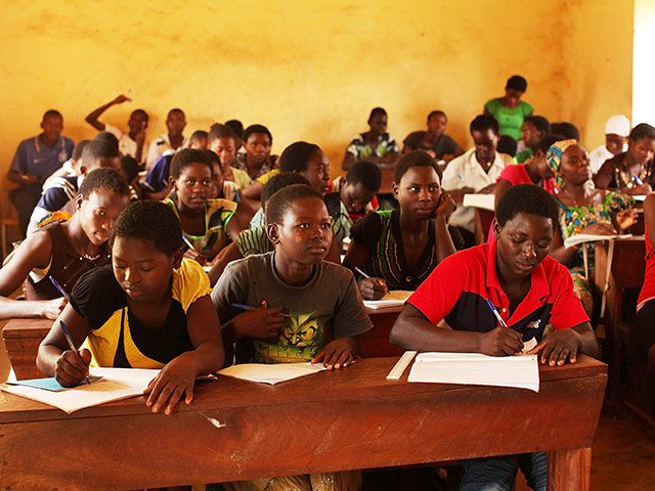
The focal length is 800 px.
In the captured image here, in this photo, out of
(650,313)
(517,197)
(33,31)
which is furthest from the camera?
(33,31)

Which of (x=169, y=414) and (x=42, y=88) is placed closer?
(x=169, y=414)

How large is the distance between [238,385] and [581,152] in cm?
297

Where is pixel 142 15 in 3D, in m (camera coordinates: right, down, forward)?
(-2.13, -2.65, 9.16)

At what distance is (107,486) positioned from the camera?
1.83m

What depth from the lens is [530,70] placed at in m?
10.1

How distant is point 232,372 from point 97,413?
1.28 ft

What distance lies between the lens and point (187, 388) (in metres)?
1.88

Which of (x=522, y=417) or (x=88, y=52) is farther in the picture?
(x=88, y=52)

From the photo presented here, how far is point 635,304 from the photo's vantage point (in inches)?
154

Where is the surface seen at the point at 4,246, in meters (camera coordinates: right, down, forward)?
(-3.38, 0.01, 8.31)

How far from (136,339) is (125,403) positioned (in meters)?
0.43

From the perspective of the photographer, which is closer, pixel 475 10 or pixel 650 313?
pixel 650 313

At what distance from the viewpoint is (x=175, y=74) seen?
9.33m

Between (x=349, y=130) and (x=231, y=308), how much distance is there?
7.58 m

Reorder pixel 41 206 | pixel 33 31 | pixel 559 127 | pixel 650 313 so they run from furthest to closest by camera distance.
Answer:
pixel 33 31
pixel 559 127
pixel 41 206
pixel 650 313

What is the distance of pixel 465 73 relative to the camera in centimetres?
1000

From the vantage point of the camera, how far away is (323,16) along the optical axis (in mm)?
9571

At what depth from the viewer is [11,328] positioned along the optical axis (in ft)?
8.51

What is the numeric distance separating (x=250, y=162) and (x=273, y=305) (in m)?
4.02

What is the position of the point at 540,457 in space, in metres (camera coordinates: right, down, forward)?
(0.61, 0.61, 2.30)

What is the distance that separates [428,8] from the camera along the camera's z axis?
978cm

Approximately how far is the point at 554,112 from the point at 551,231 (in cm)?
819
